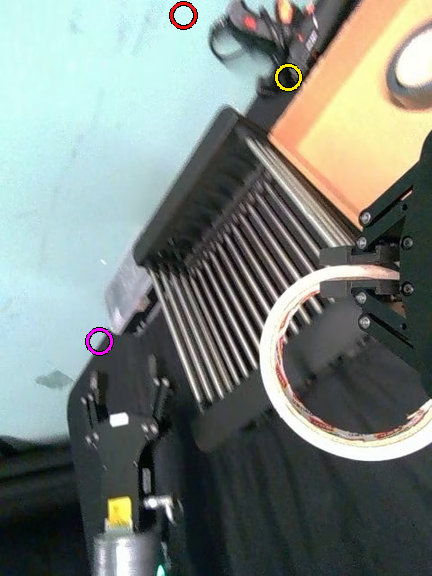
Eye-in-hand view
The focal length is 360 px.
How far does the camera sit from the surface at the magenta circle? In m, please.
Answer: Somewhere near 0.736m.
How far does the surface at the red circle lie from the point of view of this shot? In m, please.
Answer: It's roughly 0.359m from the lens.
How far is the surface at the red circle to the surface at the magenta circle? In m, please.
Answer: roughly 0.585m
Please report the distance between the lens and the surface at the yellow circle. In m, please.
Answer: Looks like 0.394m.
